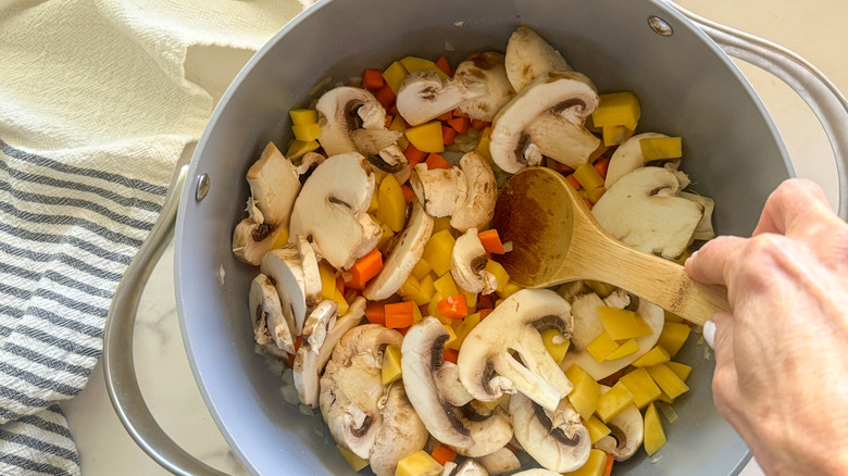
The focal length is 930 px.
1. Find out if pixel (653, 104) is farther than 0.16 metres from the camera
yes
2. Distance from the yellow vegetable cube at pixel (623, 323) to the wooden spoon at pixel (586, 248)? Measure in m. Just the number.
0.038
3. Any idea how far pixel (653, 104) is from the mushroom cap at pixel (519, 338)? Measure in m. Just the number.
0.112
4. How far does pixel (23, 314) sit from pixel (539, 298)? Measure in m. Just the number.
0.224
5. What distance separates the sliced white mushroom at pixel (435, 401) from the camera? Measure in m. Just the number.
0.384
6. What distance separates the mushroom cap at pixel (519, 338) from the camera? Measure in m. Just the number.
0.389
